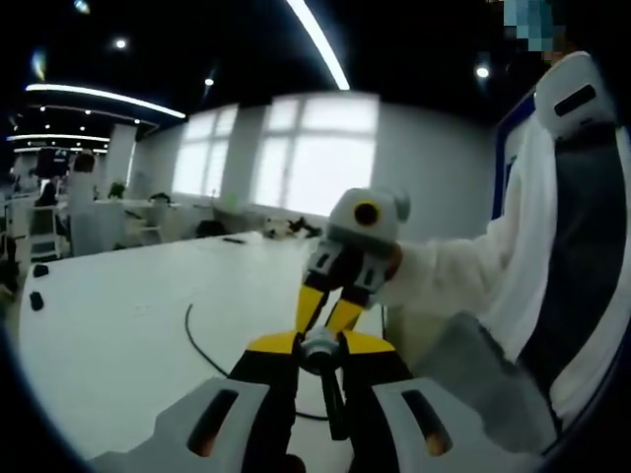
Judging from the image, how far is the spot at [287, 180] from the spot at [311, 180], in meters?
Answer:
0.340 meters
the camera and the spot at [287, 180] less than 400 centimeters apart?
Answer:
yes
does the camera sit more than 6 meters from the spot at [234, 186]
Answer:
no
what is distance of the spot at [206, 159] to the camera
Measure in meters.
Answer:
3.163 meters
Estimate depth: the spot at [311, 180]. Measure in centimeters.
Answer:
264.9 centimeters
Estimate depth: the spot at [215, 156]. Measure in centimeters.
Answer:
309.4 centimeters
